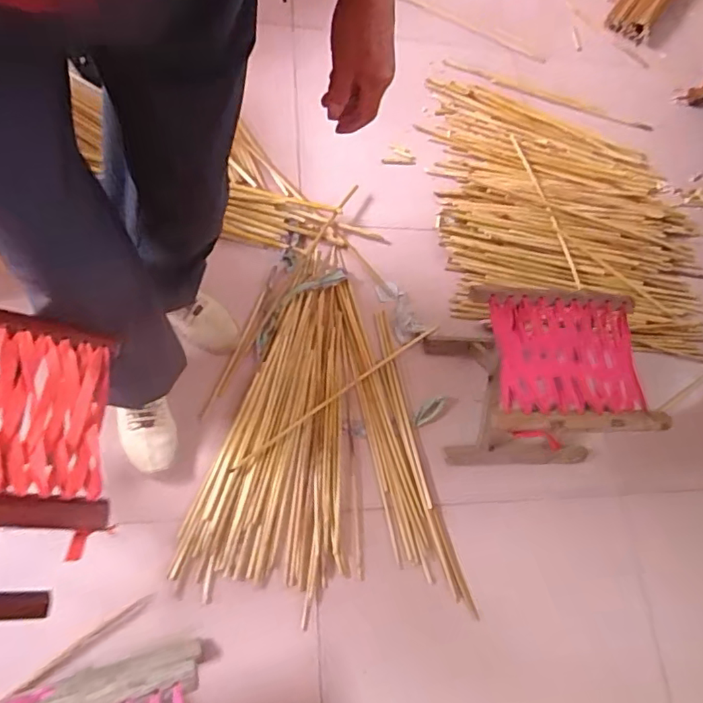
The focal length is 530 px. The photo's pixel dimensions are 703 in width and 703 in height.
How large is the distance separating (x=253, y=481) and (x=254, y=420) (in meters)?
0.105

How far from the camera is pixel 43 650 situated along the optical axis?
73.4 cm

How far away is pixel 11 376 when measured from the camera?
0.560 meters

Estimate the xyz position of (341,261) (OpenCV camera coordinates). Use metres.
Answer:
(-0.018, -0.180, 1.073)

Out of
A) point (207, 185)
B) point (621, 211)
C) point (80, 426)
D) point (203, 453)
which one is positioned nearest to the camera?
point (80, 426)

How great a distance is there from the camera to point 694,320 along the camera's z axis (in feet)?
3.583

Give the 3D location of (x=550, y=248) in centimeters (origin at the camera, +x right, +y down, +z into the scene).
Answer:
(42.7, -22.0, 114.0)

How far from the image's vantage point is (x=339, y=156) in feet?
3.865

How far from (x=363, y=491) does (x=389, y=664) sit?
267 mm

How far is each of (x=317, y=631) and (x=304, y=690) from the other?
81 millimetres

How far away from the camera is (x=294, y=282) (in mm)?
1032

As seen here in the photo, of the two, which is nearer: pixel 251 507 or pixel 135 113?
pixel 135 113

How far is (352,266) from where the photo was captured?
42.20 inches

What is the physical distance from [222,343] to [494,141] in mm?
808

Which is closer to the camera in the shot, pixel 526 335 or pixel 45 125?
pixel 45 125

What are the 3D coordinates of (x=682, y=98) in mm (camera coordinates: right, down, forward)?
(885, -673, 1426)

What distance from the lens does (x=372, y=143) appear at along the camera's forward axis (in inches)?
47.73

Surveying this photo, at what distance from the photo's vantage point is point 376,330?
1.034 m

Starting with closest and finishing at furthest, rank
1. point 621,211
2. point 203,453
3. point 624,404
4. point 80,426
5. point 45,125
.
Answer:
point 45,125 < point 80,426 < point 624,404 < point 203,453 < point 621,211

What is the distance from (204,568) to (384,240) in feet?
2.323

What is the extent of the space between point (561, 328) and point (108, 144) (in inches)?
27.13

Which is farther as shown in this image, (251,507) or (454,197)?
(454,197)

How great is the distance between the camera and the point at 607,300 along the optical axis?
87.3 centimetres
